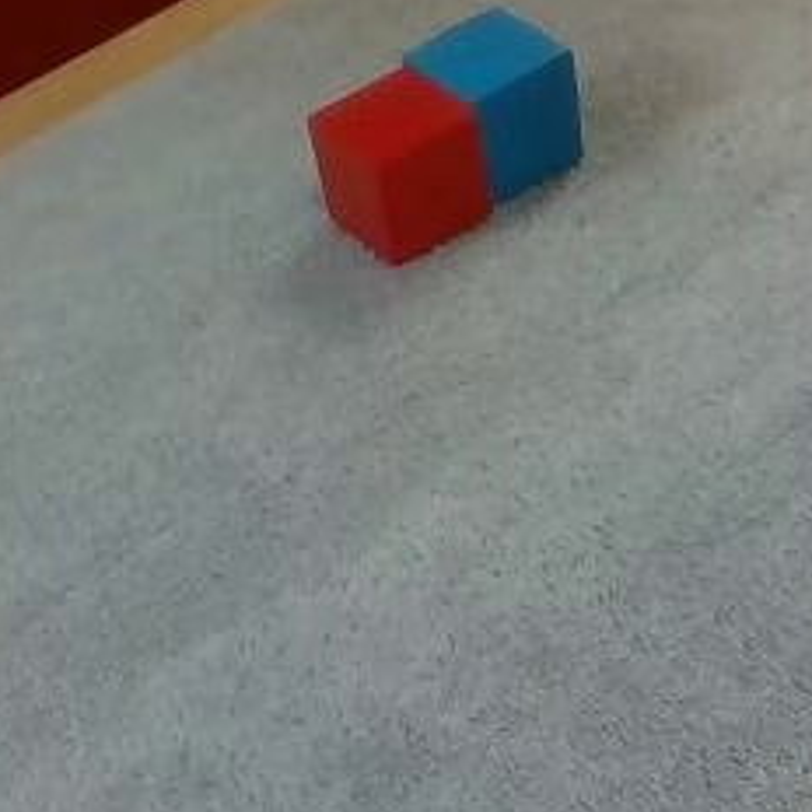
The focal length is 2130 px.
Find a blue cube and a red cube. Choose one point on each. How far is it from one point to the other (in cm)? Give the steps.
Blue cube: at (491, 61), depth ≈ 67.1 cm
Red cube: at (397, 145), depth ≈ 64.9 cm
Offset in the image plane ≈ 4.3 cm
Depth offset = 67.1 - 64.9 = 2.2 cm
Distance = sqrt(offset in the image plane^2 + depth offset^2) = sqrt(4.3^2 + 2.2^2) = 4.8 cm
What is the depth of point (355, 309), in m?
0.657
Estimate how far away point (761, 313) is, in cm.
62.7
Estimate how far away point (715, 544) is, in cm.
56.1
